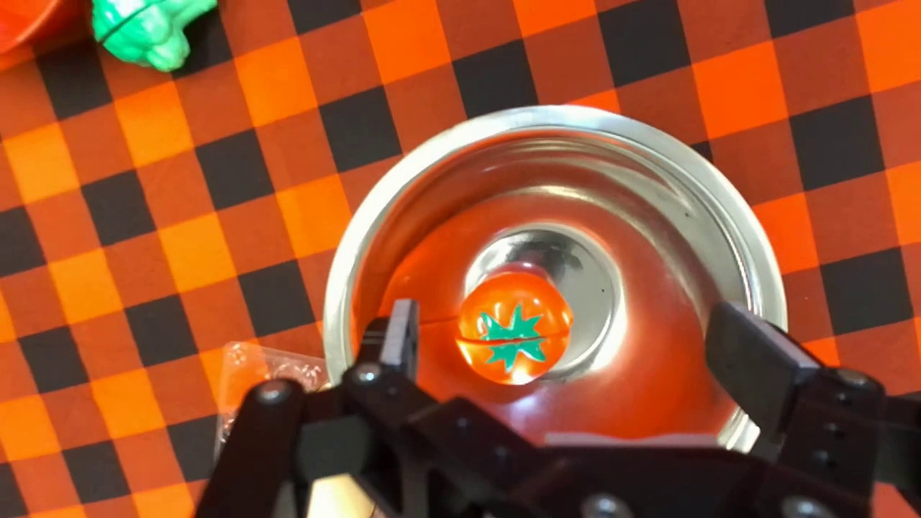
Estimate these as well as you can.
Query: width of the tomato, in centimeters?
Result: 5.9 cm.
